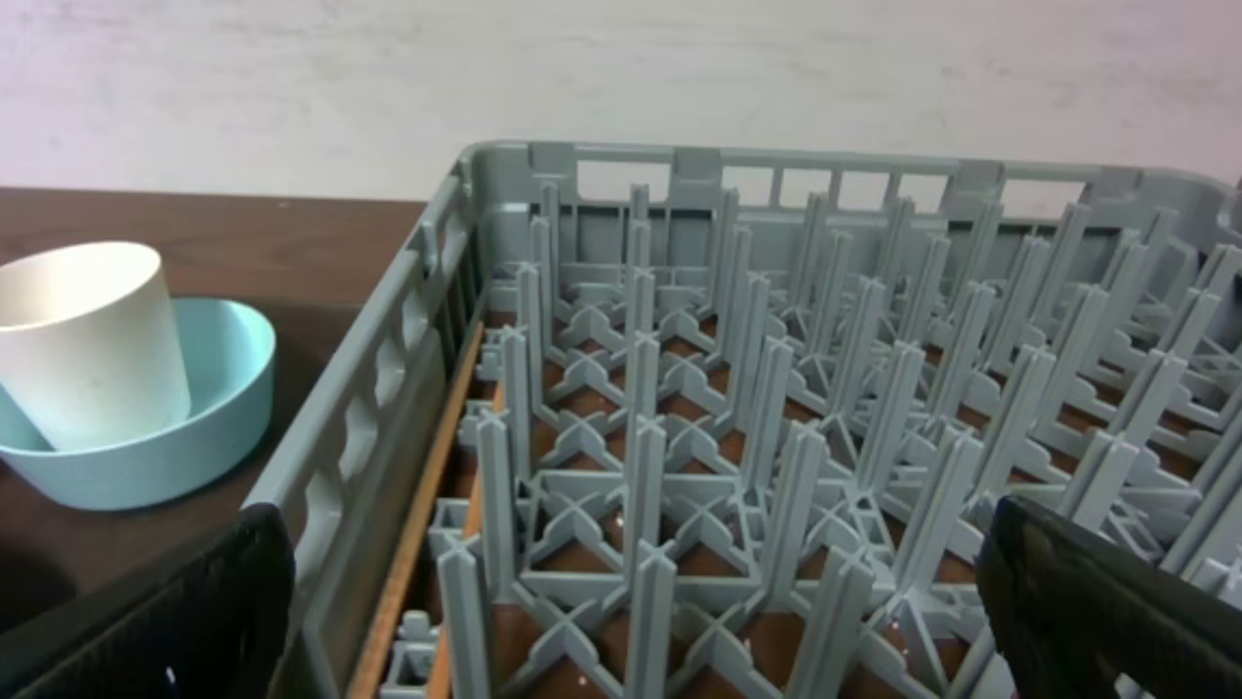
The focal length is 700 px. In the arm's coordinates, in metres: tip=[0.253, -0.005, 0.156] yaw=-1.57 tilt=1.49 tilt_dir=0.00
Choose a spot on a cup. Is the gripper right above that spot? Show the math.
Cup: at (20, 308)
Spot straight below the gripper: below the image
Offset right in the image ≈ -0.261 m
Offset up in the image ≈ 0.194 m
Image right, in the arm's axes = (cos(yaw), sin(yaw)) = (cos(-1.57), sin(-1.57)) = (0.001, -1.000)
Image up, in the arm's axes = (-sin(yaw), cos(yaw)) = (1.000, 0.001)
Move = offset right × image right + offset up × image up = -0.261 × (0.001, -1.000) + 0.194 × (1.000, 0.001) = (0.194, 0.261) m
Goal = tip + move = (0.253, -0.005) + (0.194, 0.261) = (0.447, 0.256) m
Distance to move = √(0.194² + 0.261²) = 0.325 m
Lined up (within 0.02 m)? 0.325 ≥ 0.02, so no
